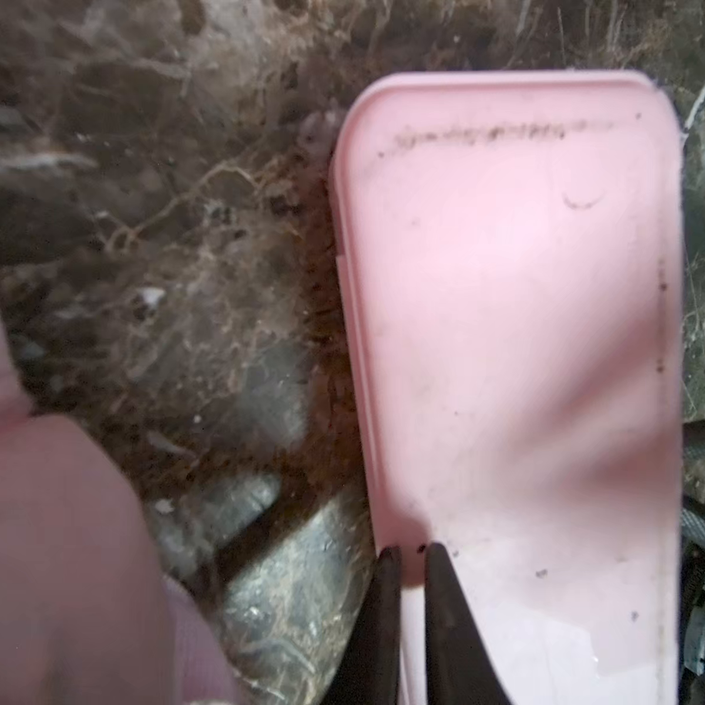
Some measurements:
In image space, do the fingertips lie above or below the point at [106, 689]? above
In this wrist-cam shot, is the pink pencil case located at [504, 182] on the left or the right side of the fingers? right
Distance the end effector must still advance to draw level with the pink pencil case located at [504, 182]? 3.2 centimeters
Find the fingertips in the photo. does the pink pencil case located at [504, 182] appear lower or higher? higher
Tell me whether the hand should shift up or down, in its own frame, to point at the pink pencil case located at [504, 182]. up
